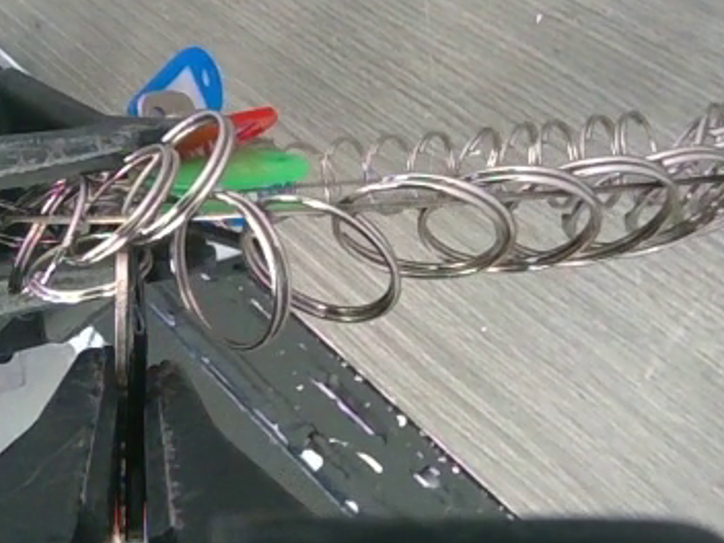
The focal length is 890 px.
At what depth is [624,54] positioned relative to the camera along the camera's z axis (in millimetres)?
341

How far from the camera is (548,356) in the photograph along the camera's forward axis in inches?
14.85

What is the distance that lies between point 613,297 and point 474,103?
0.091m

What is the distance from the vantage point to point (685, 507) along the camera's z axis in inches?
14.20

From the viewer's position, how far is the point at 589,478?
0.378 meters

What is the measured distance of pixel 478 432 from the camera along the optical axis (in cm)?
40.0

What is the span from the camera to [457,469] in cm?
40.9

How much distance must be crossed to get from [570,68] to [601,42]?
0.045ft

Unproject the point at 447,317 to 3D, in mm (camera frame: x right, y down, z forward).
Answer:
(34, 20, 397)

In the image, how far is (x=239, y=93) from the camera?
0.433m

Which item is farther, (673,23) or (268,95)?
(268,95)

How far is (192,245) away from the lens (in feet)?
0.475

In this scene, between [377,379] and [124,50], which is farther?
[124,50]

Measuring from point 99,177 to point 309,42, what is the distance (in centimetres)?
28.3

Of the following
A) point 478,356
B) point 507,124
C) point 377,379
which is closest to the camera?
point 507,124

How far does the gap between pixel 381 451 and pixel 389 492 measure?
0.019m

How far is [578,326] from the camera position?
36.9 centimetres

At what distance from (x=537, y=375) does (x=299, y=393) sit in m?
0.120

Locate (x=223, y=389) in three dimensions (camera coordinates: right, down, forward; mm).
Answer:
(-74, 63, 470)

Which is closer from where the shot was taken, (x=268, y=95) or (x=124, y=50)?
(x=268, y=95)

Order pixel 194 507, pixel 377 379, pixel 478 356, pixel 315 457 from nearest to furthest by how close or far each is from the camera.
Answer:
1. pixel 194 507
2. pixel 478 356
3. pixel 377 379
4. pixel 315 457

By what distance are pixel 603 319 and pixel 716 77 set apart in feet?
0.309

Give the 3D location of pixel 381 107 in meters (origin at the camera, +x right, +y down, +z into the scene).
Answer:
(0.007, -0.070, 0.395)
